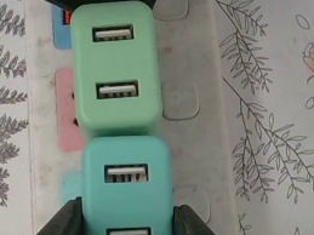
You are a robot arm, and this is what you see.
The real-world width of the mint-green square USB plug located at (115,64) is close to 2.5 centimeters.
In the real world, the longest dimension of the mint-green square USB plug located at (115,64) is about 4.0 centimeters.
